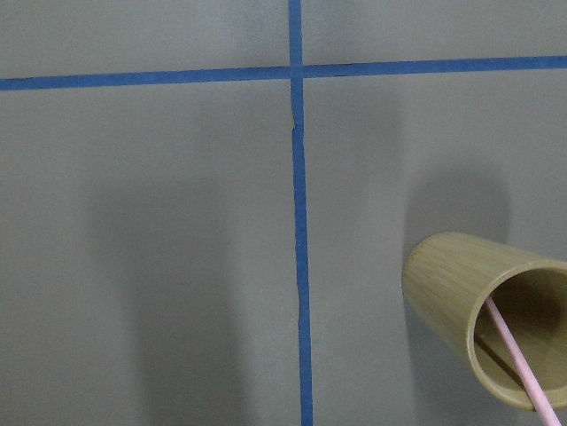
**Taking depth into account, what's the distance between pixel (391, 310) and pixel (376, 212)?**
Roughly 8.3cm

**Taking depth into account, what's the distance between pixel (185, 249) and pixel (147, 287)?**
Roughly 4.5cm

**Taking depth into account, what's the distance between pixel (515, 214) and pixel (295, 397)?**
Roughly 23.9cm

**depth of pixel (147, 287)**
Roughly 34.4cm

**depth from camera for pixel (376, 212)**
Roughly 33.9cm

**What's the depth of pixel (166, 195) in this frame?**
Roughly 34.0cm

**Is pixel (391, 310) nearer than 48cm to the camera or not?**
Yep

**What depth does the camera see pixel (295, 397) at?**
Roughly 34.9cm

